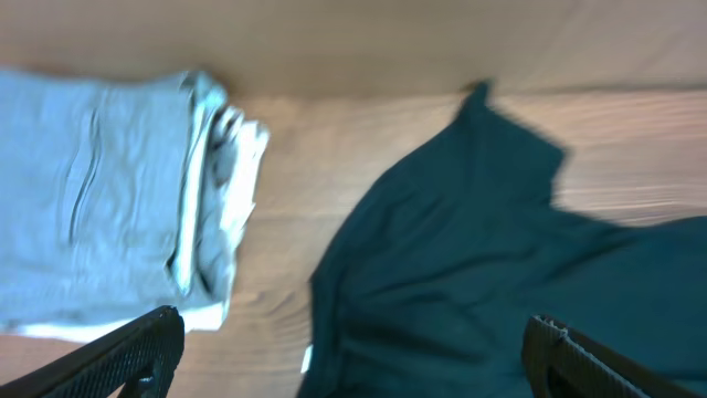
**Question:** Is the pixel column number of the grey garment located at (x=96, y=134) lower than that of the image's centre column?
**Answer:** Yes.

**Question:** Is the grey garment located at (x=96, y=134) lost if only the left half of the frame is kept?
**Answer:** No.

